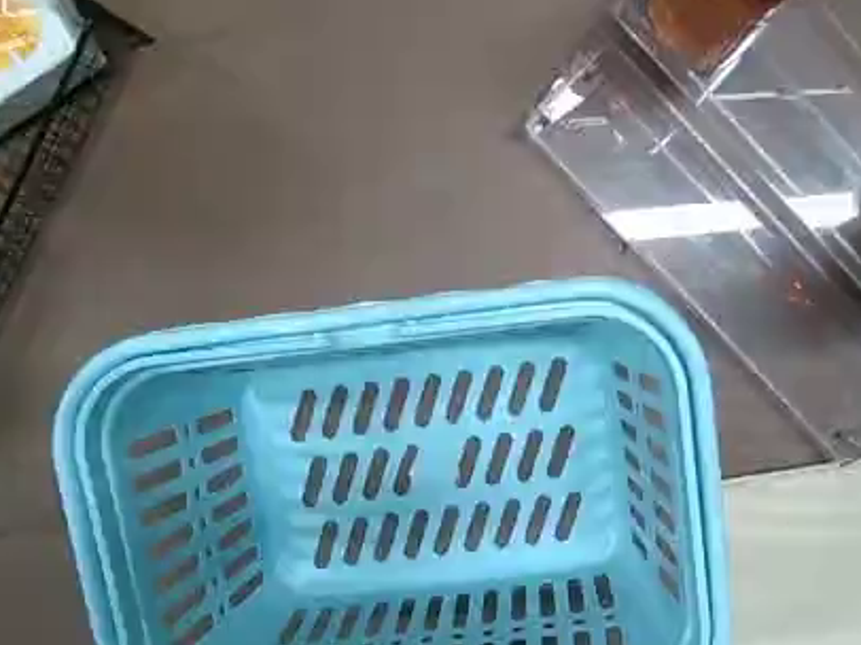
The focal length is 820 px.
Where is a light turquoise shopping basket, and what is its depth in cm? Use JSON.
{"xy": [389, 317], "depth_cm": 38.7}
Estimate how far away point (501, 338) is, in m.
0.560
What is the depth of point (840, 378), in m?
0.565
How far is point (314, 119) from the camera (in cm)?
54.1
